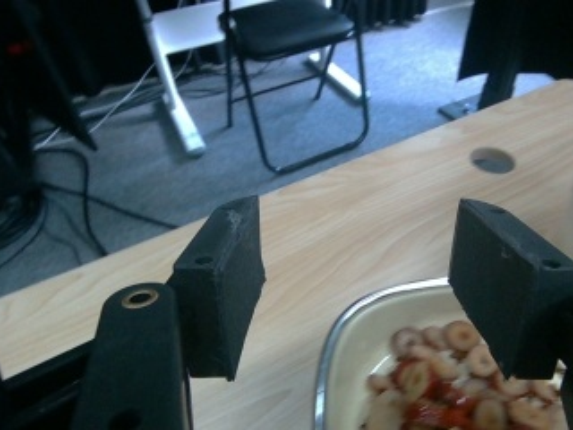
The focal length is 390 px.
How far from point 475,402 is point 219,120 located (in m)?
1.644

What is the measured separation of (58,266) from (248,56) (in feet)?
2.734

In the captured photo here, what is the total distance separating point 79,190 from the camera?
1.443 m

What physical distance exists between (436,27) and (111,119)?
1829mm

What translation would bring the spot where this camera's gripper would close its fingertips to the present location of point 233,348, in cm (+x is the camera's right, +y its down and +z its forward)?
(-3.1, 2.0, -3.1)

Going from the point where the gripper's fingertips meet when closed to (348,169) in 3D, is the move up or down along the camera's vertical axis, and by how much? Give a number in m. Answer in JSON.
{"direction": "up", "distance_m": 0.059}

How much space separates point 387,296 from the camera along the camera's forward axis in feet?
0.557

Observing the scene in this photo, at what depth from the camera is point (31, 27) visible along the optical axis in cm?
111.1

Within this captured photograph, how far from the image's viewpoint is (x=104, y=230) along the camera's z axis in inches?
50.83

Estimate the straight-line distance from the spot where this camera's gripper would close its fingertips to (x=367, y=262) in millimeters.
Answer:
239

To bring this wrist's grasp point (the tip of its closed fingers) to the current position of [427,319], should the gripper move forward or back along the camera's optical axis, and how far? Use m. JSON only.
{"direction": "forward", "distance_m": 0.067}

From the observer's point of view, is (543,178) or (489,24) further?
(489,24)

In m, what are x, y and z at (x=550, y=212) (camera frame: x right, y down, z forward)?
(0.262, -0.003, 0.360)

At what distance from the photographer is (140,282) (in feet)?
1.171

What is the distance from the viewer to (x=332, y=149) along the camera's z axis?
4.781ft

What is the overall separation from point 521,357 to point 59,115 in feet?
5.244

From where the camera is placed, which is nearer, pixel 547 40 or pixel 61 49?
pixel 547 40

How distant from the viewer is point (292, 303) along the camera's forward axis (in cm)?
32.2

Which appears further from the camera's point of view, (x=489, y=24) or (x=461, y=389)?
(x=489, y=24)

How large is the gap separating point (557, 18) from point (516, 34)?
0.576 feet

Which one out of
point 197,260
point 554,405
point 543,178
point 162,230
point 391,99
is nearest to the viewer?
point 197,260

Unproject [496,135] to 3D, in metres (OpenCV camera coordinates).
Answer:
(0.260, -0.099, 0.456)

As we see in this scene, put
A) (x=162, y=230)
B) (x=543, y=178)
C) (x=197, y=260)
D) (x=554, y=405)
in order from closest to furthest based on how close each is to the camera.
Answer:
(x=197, y=260) < (x=554, y=405) < (x=543, y=178) < (x=162, y=230)

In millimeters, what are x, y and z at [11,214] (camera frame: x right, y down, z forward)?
(-882, -3, 1335)

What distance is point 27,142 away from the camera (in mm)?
1496

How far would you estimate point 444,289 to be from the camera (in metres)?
0.173

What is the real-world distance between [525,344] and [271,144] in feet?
4.866
